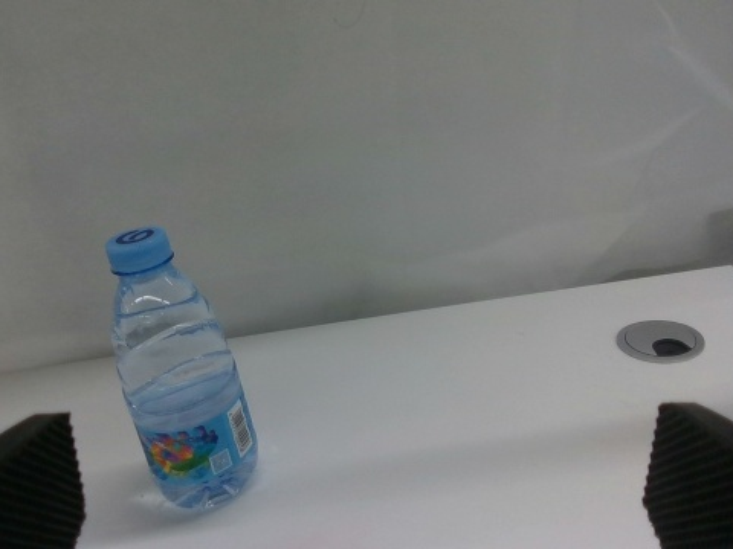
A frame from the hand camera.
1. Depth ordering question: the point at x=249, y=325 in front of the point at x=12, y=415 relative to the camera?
no
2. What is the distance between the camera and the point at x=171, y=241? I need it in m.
0.568 m
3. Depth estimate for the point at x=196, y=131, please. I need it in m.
0.531 m
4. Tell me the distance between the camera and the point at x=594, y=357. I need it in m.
0.495 m
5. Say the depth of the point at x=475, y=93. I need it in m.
0.549 m
